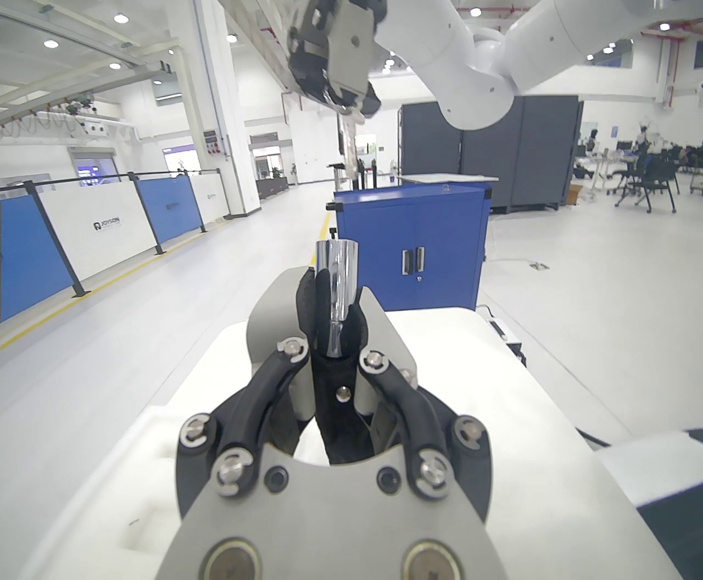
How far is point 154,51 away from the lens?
13.646 feet

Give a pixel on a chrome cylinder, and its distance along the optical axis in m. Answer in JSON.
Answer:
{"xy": [335, 286], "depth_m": 0.113}

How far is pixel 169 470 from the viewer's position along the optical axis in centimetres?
29.6

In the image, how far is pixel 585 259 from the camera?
233.5 centimetres

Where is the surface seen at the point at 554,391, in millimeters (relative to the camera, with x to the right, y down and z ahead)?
(992, 440, 1141)

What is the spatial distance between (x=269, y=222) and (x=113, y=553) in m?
5.553

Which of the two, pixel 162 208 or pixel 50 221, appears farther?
pixel 162 208

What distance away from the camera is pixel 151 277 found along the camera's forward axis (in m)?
3.103

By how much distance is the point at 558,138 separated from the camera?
11.436 feet

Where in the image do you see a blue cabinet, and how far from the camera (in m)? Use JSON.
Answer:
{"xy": [412, 247], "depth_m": 1.123}

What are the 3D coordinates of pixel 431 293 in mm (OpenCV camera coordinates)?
(443, -8, 1220)

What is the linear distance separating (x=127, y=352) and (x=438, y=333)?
1992mm

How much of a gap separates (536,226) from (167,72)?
6659mm

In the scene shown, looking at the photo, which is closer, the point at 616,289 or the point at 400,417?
the point at 400,417

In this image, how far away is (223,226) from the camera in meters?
5.647

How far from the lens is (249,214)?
20.657 feet

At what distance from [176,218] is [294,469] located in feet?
17.651

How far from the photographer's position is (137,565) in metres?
0.208

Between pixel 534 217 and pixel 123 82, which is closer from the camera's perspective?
pixel 534 217
